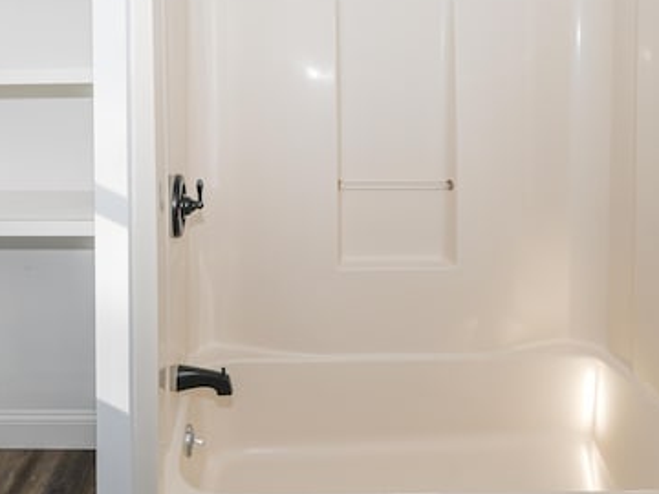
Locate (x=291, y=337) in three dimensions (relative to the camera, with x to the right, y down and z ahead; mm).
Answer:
(-120, 287, 2721)

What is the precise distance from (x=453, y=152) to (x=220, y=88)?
0.75m

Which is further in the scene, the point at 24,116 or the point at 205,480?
the point at 24,116

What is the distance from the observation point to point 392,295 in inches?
107

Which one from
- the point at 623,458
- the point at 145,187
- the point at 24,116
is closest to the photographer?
the point at 145,187

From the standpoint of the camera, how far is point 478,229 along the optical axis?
8.89ft

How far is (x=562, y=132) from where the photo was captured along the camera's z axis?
268cm

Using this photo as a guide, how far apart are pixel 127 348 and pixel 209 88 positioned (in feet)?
4.01

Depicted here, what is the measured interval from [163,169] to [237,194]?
2.66 ft

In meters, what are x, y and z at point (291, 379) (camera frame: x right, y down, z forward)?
(-0.11, 0.40, 2.61)

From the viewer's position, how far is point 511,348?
2.75 metres

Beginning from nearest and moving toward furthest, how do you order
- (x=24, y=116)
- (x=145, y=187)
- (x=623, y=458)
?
(x=145, y=187) → (x=623, y=458) → (x=24, y=116)

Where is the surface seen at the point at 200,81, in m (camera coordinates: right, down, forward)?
(-0.40, -0.51, 2.65)

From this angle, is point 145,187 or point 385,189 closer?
point 145,187

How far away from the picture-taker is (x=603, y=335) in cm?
272

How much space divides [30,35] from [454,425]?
1.86m

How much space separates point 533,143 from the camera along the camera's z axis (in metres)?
2.69

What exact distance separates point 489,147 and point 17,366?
1.76 metres

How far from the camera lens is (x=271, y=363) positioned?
2.59m

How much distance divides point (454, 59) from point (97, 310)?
4.93ft

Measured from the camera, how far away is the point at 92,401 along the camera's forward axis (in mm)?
2986

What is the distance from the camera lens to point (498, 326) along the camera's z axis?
275 centimetres

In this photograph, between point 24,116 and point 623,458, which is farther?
point 24,116
